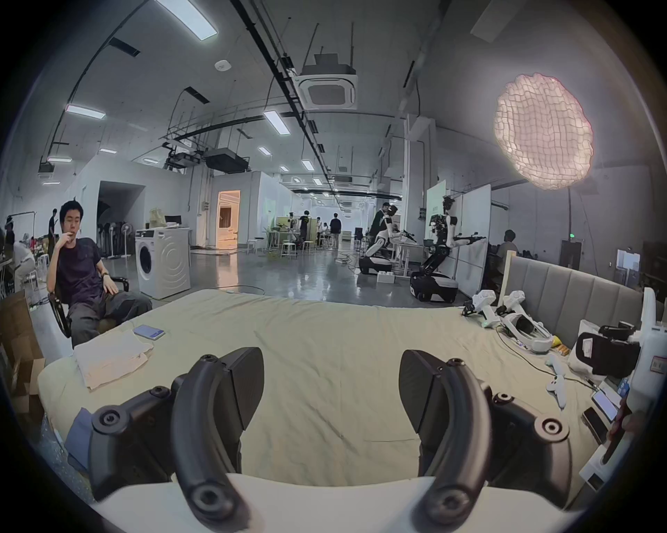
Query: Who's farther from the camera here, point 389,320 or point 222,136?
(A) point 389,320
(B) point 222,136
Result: (B) point 222,136
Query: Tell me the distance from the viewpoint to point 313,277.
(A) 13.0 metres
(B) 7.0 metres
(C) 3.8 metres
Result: (C) 3.8 metres
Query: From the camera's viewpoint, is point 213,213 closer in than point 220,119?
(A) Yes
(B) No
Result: (B) No
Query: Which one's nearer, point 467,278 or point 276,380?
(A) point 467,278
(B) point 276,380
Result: (B) point 276,380
